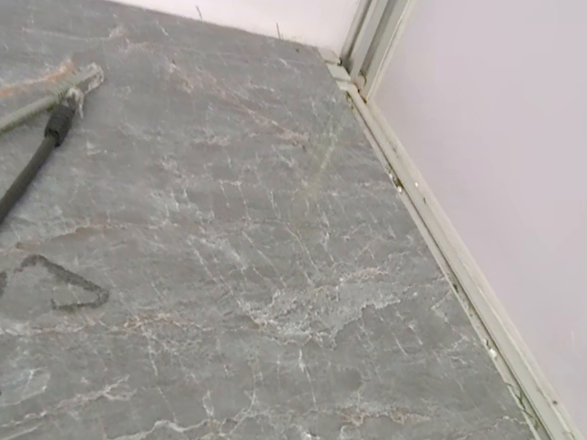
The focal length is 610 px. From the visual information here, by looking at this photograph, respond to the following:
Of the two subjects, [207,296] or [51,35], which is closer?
[207,296]

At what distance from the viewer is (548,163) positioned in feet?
1.401

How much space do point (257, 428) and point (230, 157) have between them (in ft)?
0.622

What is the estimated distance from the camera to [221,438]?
0.249m

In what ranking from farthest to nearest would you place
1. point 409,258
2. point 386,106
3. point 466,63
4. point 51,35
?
point 386,106 → point 466,63 → point 51,35 → point 409,258

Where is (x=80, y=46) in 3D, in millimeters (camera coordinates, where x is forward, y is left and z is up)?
(440, 147, 110)

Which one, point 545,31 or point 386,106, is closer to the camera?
point 545,31

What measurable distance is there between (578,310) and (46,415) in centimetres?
32.6

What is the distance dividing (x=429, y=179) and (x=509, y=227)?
0.102m

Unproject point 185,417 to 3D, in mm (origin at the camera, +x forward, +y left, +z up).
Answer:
(250, 45, -78)

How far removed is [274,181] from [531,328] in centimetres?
20.5

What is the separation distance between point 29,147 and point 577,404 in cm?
36.4

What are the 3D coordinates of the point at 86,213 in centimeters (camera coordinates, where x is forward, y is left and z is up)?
(32.0, 10.7, 0.2)

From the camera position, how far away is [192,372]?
0.882 ft

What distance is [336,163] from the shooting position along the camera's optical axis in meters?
0.442

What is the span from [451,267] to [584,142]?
0.369 feet

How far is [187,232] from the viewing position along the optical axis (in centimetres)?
33.6

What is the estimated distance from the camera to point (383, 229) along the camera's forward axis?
1.314ft

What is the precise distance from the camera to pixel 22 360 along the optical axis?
24.5 cm

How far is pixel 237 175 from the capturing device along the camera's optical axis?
38.9 cm

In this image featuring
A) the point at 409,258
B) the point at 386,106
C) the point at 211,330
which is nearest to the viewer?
the point at 211,330

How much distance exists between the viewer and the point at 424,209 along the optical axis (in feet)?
1.557

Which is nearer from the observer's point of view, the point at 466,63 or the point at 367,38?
the point at 466,63
